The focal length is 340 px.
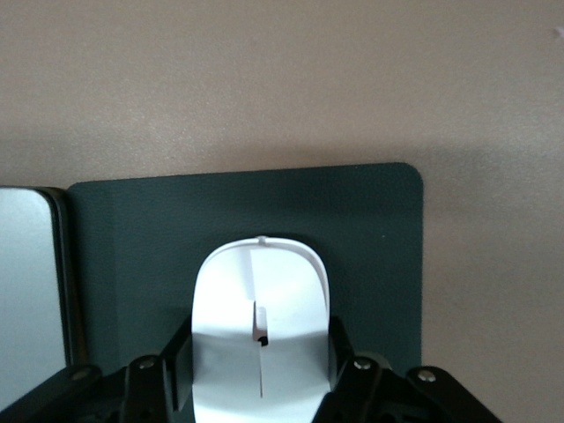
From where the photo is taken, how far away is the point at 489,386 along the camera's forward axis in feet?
0.55

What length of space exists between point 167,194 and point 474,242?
14.2 centimetres

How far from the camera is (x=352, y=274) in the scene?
0.519ft

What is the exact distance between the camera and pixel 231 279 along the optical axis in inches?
5.15

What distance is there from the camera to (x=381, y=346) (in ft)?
0.54

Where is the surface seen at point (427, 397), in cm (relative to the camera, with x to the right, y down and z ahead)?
(4.1, 5.2, 9.7)

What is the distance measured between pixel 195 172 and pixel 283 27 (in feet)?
0.24

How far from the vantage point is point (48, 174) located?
0.15 meters

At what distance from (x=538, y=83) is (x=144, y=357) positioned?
193 millimetres

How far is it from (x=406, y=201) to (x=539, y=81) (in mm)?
76

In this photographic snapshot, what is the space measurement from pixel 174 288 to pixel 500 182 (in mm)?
156

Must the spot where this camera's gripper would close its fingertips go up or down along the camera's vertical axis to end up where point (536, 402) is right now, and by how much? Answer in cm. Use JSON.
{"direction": "down", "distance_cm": 3.1}

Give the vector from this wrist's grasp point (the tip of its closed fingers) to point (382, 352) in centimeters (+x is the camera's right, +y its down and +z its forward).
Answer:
(5.8, 0.4, 0.0)

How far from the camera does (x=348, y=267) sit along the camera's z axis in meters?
0.16

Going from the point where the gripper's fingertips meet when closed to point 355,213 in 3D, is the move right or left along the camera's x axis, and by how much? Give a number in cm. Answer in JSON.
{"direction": "right", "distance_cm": 4.2}

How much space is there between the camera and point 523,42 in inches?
5.64

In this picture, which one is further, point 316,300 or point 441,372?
point 316,300

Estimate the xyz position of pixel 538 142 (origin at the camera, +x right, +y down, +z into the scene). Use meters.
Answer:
(0.112, -0.032, 0.150)

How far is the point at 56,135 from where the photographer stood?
14.9 cm

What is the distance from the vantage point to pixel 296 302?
0.13m

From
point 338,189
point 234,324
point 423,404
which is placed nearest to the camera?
point 423,404

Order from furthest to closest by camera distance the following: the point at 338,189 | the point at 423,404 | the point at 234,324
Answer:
the point at 338,189, the point at 234,324, the point at 423,404

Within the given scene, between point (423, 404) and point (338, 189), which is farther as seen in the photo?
point (338, 189)

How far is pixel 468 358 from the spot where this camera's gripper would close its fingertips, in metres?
0.10

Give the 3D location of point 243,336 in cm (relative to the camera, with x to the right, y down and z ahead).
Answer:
(-1.6, 4.6, 13.1)

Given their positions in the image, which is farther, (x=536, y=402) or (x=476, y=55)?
(x=536, y=402)

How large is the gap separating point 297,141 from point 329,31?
4.7 cm
